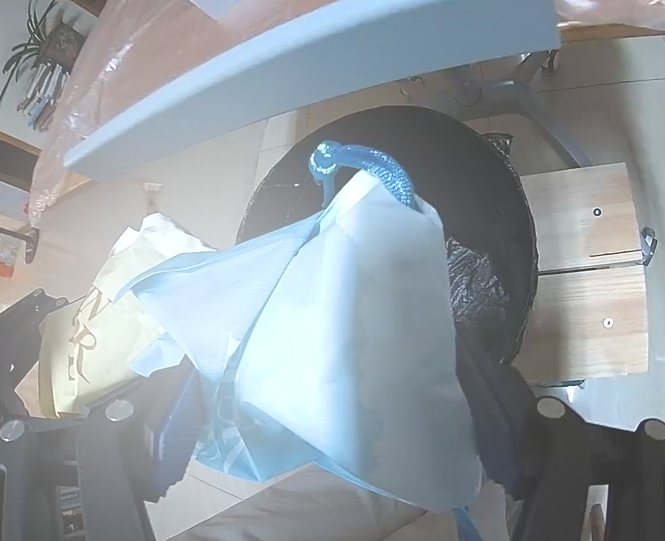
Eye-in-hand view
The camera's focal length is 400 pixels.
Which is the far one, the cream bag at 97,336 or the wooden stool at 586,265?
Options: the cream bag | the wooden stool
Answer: the wooden stool
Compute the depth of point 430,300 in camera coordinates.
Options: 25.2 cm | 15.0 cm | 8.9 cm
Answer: 8.9 cm
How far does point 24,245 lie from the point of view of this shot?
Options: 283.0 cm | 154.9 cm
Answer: 283.0 cm
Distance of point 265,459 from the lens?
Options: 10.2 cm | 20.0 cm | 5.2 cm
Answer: 10.2 cm
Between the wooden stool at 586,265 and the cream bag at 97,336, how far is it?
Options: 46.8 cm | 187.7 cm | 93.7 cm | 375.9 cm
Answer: 46.8 cm
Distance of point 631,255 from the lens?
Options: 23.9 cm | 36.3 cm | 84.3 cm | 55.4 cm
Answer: 36.3 cm
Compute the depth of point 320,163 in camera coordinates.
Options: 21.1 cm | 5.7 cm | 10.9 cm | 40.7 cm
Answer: 10.9 cm
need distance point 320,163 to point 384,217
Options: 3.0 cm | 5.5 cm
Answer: 3.0 cm
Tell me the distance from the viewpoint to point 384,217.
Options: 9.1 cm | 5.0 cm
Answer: 9.1 cm
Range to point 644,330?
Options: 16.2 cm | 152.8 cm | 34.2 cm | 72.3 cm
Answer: 34.2 cm
